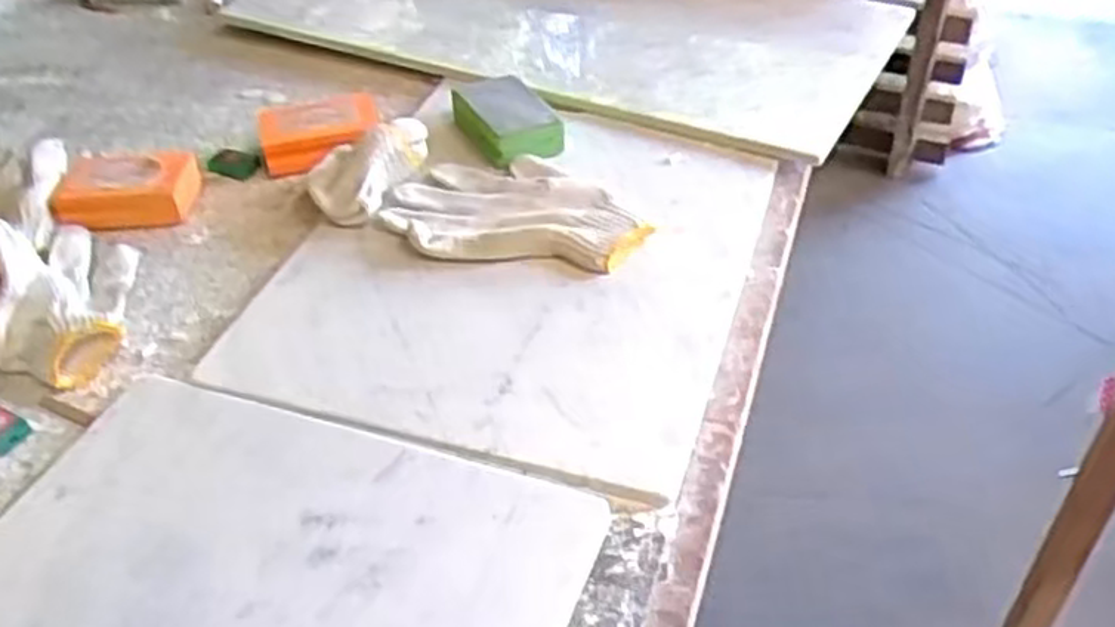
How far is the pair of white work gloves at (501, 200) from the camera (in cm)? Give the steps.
Endpoints: (325, 159), (633, 252)
Physical size ~ 23.3 cm
Size in the image = sqrt((633 - 325)**2 + (252 - 159)**2) = 322 px
Focal length ~ 1030 px
Depth = focal length * physical size / size in the image = 1030 * 23.3 / 322 = 74.5 cm
